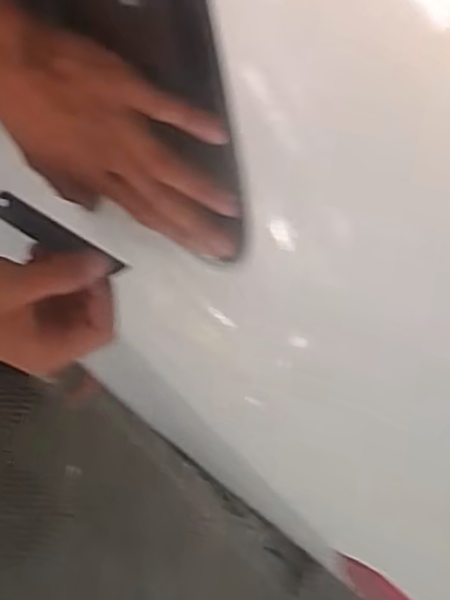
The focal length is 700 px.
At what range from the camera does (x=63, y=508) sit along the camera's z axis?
1456mm

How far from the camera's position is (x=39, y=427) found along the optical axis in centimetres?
154.3

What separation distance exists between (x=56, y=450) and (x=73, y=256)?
3.927ft

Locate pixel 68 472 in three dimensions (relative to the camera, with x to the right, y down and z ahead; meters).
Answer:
(-0.333, 0.345, 1.501)

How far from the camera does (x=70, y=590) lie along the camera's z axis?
4.404 feet

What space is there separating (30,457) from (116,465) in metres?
0.18

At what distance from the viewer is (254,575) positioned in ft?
4.71

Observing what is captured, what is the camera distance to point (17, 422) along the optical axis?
1.54m

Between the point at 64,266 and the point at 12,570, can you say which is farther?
the point at 12,570

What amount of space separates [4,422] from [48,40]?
1.28m

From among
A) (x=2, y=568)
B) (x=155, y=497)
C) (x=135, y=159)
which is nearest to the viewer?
(x=135, y=159)

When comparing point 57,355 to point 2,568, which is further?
point 2,568

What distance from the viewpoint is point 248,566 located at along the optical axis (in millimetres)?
1446

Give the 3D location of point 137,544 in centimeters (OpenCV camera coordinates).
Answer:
(-17.8, 45.1, 142.7)

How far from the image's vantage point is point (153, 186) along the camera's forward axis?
0.41 m

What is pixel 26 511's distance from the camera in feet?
4.74

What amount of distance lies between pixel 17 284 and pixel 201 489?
3.950 feet

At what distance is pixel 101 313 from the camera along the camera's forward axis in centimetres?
42.0

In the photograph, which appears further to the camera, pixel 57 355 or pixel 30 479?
pixel 30 479

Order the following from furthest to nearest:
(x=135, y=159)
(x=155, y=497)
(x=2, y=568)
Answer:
(x=155, y=497), (x=2, y=568), (x=135, y=159)

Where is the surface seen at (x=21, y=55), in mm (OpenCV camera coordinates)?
(-117, -140, 374)

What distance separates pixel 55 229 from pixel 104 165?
0.164ft

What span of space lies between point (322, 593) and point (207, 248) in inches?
44.63
